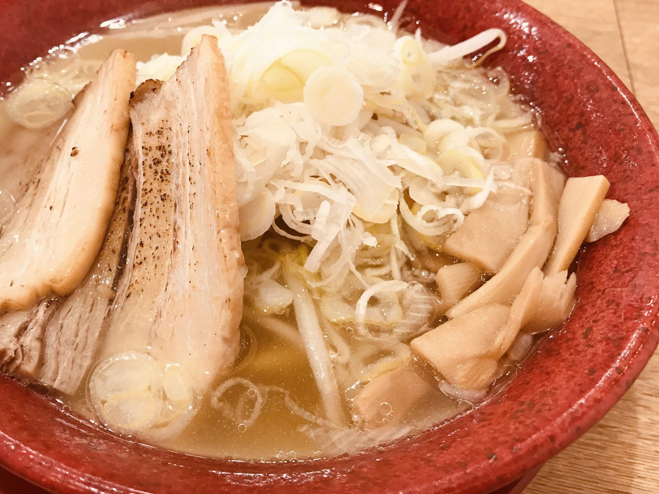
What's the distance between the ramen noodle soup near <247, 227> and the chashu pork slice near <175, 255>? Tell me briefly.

Roughly 20 mm.

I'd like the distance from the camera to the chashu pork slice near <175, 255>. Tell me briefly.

179 mm or so.

